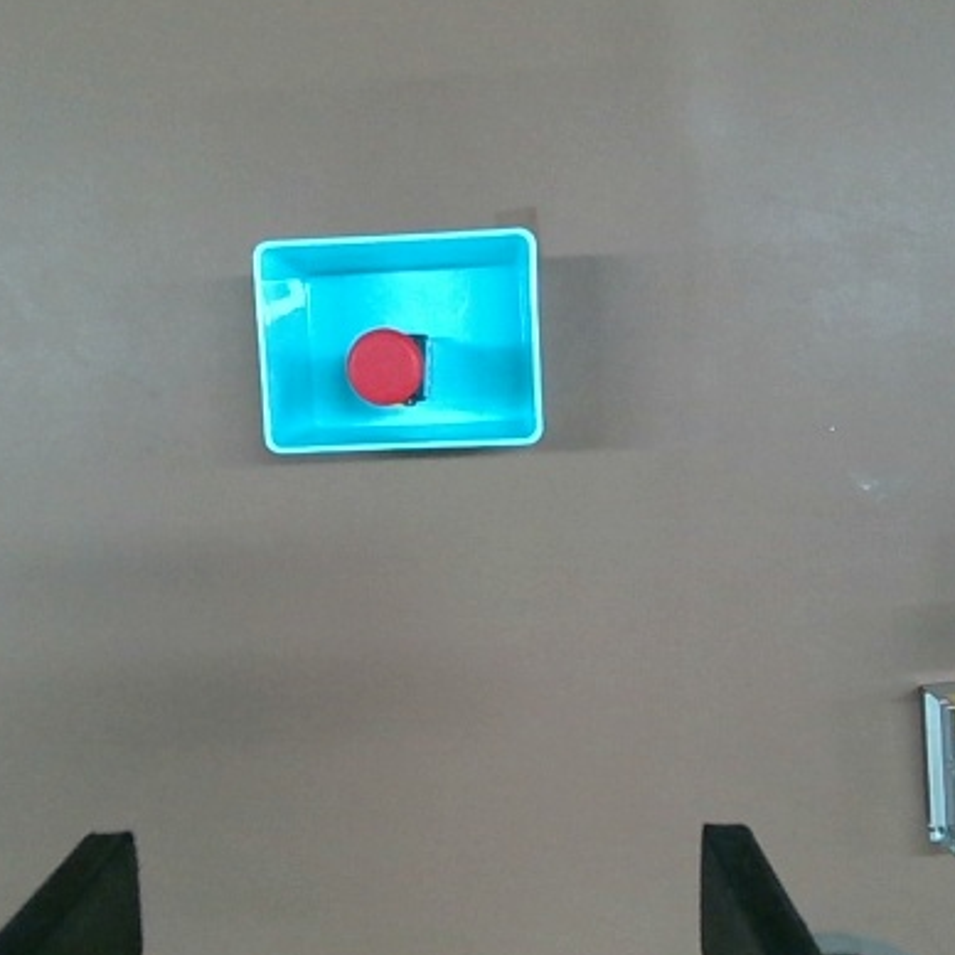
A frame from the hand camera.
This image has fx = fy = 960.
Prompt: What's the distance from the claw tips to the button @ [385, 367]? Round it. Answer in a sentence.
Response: The separation between the fingertips and the button @ [385, 367] measures 34 centimeters.

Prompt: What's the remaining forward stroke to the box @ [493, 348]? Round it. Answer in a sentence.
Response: Moving straight along its axis, the tool tip reaches the level of the box @ [493, 348] after 40 centimeters.

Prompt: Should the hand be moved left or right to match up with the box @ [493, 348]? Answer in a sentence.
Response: In the photo, the box @ [493, 348] is found to the right of the gripper.

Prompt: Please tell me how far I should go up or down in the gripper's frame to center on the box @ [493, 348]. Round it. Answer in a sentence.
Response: The up/down move of the end effector in its own frame that lines it up with the box @ [493, 348] is 11 centimeters up.

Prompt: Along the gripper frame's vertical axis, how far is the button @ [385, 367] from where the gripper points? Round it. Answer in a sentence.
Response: The up/down move of the end effector in its own frame that lines it up with the button @ [385, 367] is 10 centimeters up.

